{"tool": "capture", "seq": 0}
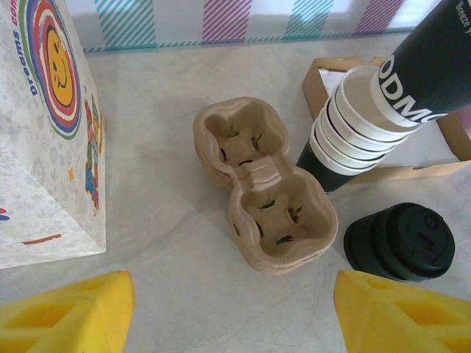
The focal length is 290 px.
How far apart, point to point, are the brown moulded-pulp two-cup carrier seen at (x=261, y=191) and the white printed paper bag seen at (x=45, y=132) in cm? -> around 21.5 centimeters
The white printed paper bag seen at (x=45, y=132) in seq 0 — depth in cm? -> around 19.3 centimeters
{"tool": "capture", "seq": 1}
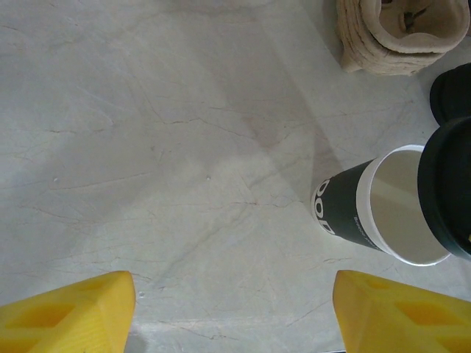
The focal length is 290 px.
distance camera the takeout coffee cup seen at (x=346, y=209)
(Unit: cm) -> around 23.1 centimeters
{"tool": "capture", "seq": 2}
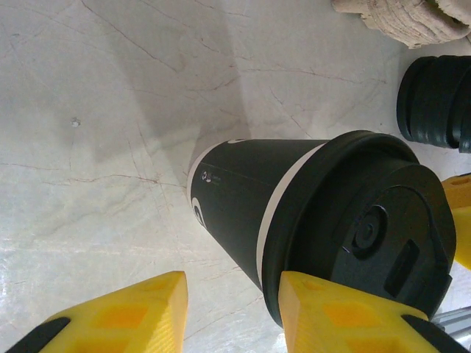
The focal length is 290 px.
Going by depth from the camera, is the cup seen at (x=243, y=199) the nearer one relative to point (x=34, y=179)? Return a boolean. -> true
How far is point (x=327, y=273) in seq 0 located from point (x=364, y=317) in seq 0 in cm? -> around 32.4 centimeters
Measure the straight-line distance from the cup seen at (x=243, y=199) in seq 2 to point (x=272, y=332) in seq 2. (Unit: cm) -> around 20.0 centimeters
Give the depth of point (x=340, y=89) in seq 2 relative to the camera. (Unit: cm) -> around 24.6 centimeters
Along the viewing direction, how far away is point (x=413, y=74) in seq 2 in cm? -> around 28.5 centimeters
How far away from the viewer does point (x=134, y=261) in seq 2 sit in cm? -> around 18.1 centimeters
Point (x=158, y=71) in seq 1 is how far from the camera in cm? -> around 28.8 centimeters
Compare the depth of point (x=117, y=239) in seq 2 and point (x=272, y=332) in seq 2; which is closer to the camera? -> point (x=117, y=239) in seq 2
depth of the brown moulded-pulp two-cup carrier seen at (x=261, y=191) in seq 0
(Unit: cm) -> around 33.0 centimeters
